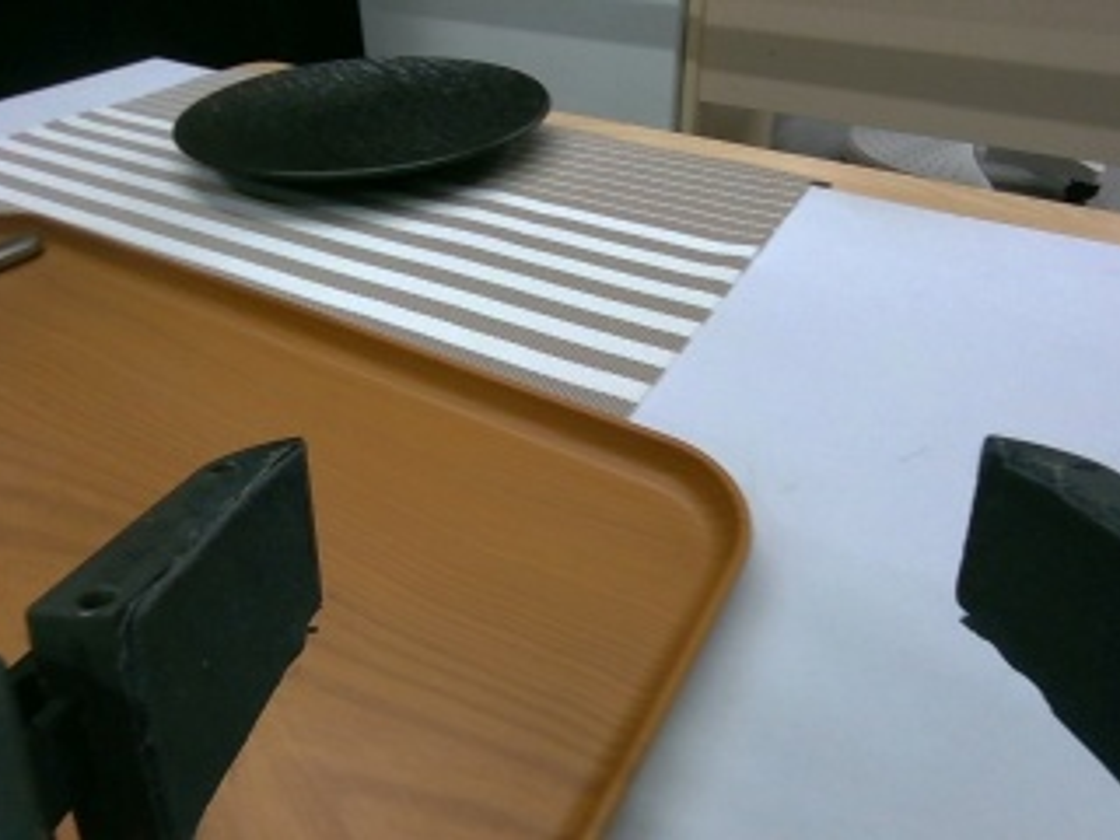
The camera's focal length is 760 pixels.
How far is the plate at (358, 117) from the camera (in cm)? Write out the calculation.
Physical size ~ 20.1 cm
Opposite edges: (176, 130), (546, 109)
Size in pixels = sqrt((546 - 176)**2 + (130 - 109)**2) = 371 px
Depth = focal length * physical size / size in pixels = 760 * 20.1 / 371 = 41.2 cm
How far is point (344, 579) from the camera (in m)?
0.194
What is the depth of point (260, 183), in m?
0.397
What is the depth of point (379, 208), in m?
0.374
